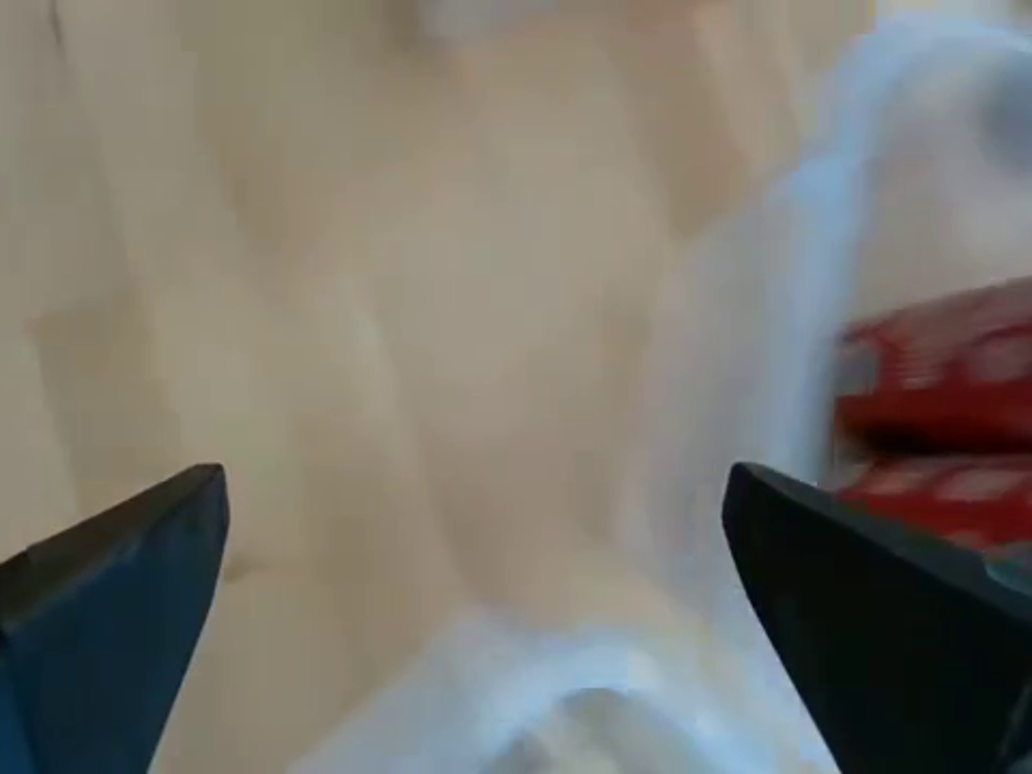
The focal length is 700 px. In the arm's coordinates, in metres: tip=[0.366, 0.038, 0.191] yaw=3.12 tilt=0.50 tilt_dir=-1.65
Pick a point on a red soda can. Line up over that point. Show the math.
Red soda can: pixel (972, 373)
Spot straight below the gripper: (432, 495)
Gap right in the image: about 0.185 m
Gap up in the image: about 0.043 m
Image right, in the arm's axes = (cos(yaw), sin(yaw)) = (cos(3.12), sin(3.12)) = (-1.000, 0.022)
Image up, in the arm's axes = (-sin(yaw), cos(yaw)) = (-0.022, -1.000)
Move = gap right * image right + gap up * image up = 0.185 * (-1.000, 0.022) + 0.043 * (-0.022, -1.000) = (-0.186, -0.039) m
Goal = tip + move = (0.366, 0.038) + (-0.186, -0.039) = (0.180, -0.001) m
Distance to move = sqrt((-0.186)^2 + (-0.039)^2) = 0.190 m
Lined up before moving (within 0.02 m)? 0.190 >= 0.02, so no
